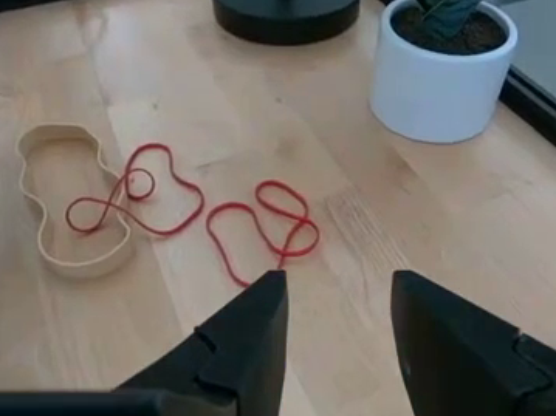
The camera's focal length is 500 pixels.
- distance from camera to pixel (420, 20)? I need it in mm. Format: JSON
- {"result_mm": 360}
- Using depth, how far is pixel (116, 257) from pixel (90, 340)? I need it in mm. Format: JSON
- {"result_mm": 52}
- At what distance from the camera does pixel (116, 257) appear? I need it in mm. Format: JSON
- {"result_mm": 305}
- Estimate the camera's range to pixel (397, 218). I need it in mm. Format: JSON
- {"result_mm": 330}
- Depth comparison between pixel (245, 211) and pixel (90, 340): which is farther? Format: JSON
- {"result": "pixel (245, 211)"}
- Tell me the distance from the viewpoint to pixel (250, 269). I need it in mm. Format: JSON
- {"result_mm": 306}
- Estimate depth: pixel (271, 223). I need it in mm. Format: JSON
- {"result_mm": 329}
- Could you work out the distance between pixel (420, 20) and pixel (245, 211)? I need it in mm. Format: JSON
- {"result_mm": 187}
